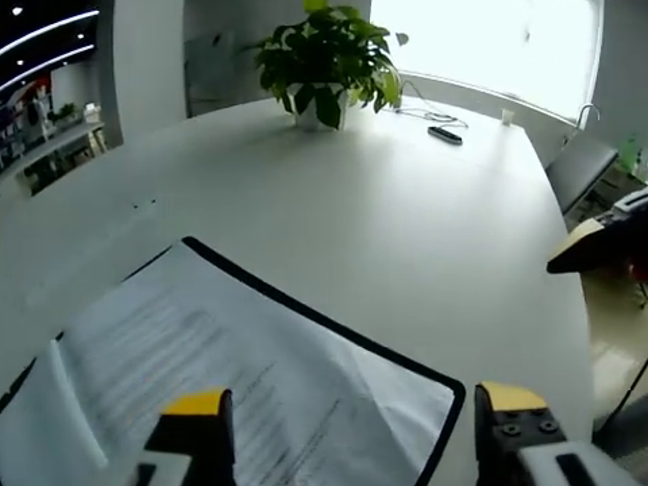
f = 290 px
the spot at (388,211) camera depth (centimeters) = 36.2
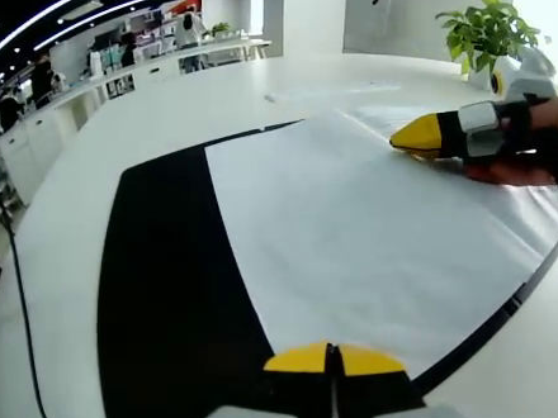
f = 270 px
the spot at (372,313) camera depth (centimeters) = 12.6
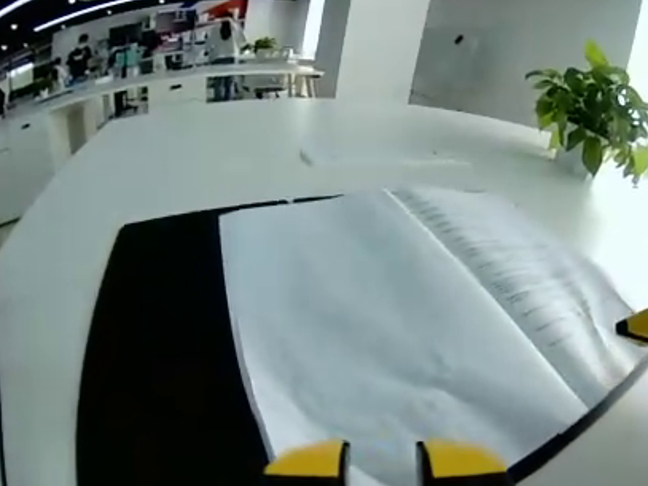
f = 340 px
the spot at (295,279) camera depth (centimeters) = 24.8
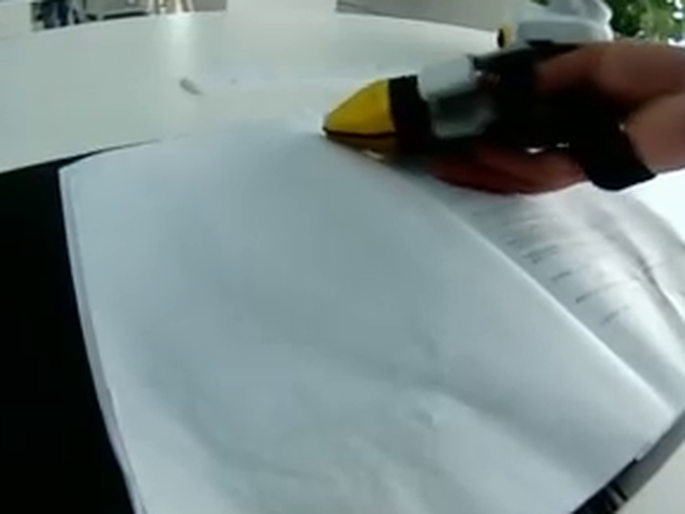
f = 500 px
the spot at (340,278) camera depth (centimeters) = 20.7
